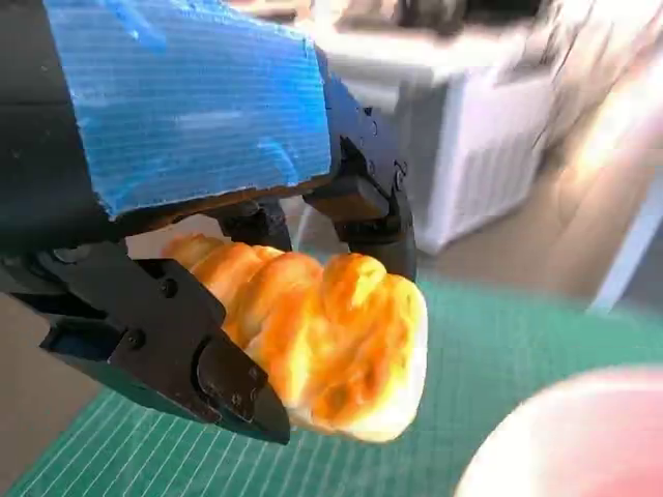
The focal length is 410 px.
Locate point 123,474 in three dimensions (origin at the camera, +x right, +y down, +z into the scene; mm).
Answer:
(-108, 118, 211)

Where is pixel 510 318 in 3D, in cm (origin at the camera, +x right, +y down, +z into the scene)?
(13.8, 5.1, 31.0)

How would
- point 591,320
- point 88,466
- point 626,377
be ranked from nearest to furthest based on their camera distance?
point 626,377
point 88,466
point 591,320

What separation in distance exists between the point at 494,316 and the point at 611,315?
9.1 cm

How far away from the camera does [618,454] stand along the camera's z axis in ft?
0.529

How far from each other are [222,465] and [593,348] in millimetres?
258

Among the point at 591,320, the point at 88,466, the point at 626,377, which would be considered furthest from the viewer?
the point at 591,320

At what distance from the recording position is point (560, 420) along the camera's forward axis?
0.490 feet

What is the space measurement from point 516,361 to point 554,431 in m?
0.134

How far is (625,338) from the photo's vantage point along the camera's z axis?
0.292 meters

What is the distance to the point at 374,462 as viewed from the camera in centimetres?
21.9

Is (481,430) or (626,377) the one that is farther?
(481,430)

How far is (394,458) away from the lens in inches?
8.70

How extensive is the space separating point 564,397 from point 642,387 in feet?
0.104

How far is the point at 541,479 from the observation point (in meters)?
0.152

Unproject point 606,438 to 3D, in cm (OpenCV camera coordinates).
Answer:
(10.9, 7.4, 15.8)

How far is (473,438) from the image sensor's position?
23.0cm

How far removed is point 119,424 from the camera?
236 millimetres

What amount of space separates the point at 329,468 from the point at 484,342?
5.61 inches

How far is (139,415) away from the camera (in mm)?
240

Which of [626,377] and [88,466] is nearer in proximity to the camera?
[626,377]

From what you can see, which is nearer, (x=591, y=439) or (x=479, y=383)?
(x=591, y=439)

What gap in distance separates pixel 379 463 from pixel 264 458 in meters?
0.062
